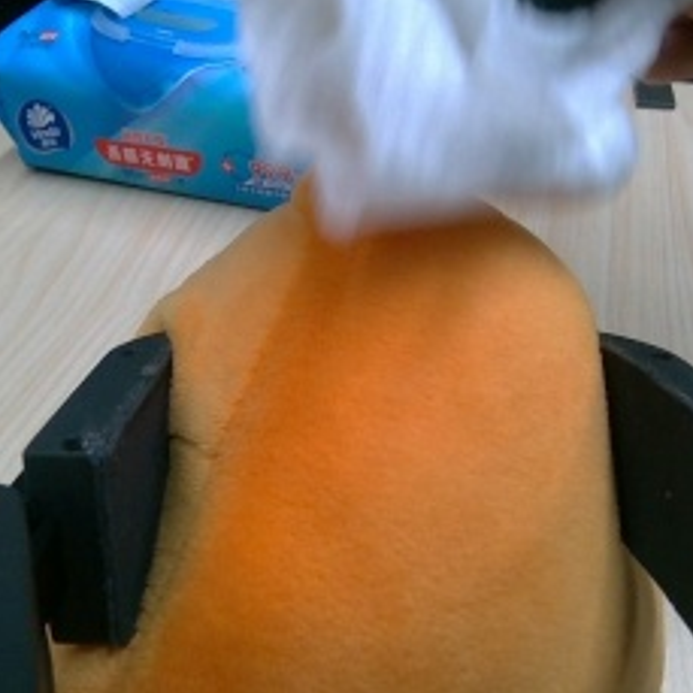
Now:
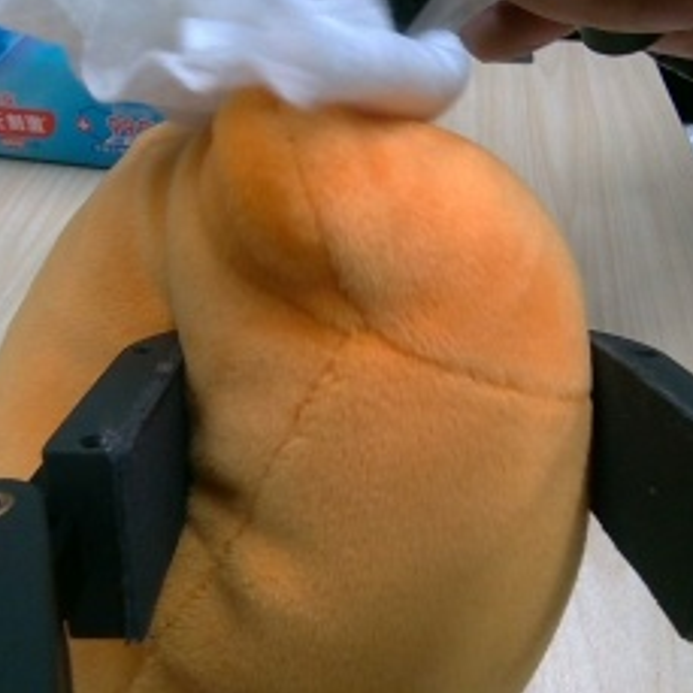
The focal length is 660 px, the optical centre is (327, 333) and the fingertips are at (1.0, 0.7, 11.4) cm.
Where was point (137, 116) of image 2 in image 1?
[279, 161]
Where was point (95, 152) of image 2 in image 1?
[234, 191]
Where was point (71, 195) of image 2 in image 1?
[208, 231]
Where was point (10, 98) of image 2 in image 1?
[162, 139]
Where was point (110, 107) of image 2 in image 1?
[255, 153]
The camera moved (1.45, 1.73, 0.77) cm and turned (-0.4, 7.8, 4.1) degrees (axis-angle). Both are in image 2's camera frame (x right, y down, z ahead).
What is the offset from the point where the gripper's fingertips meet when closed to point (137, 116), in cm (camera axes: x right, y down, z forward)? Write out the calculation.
In image 1: (279, 161)
Lens distortion: small
Without the rotation = (279, 161) rotated by (0.4, -7.8, -4.1) degrees = (174, 160)
Disparity in y = 160 − 116 = 44 px
Pixels from centre = 160 − 333 = -173 px
Depth = (focal length × move down − pixels from centre × move ahead) / disparity = (660 × 1.73 − (-173) × 0.77) / 44 = (1141.8 − (-133.21)) / 44 = 1275.01 / 44 = 29.0 cm
Right of the camera = (x − centre x) × depth / focal length = (137 − 327) × 29.0 / 660 = -8.3 cm
Down from the camera = (y − centre y) × depth / focal length = (116 − 333) × 29.0 / 660 = -9.5 cm
Offset = (right, down, depth) − fingertips = (-8.3, -9.5, 29.0) − (1.0, 0.7, 11.4) = (-9.3, -10.2, 17.6) cm
If I closed now, would that point be between the fingertips? no
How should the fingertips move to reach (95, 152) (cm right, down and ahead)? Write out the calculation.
In image 1: (234, 191)
Lens distortion: small
Without the rotation = (234, 191) rotated by (0.4, -7.8, -4.1) degrees = (129, 192)
Disparity in y = 192 − 152 = 40 px
Pixels from centre = 192 − 333 = -141 px
Depth = (focal length × move down − pixels from centre × move ahead) / disparity = (660 × 1.73 − (-141) × 0.77) / 40 = (1141.8 − (-108.57)) / 40 = 1250.37 / 40 = 31.3 cm
Right of the camera = (x − centre x) × depth / focal length = (95 − 327) × 31.3 / 660 = -11.0 cm
Down from the camera = (y − centre y) × depth / focal length = (152 − 333) × 31.3 / 660 = -8.6 cm
Offset = (right, down, depth) − fingertips = (-11.0, -8.6, 31.3) − (1.0, 0.7, 11.4) = (-12.0, -9.3, 19.9) cm
If I closed now, would that point be between the fingertips? no
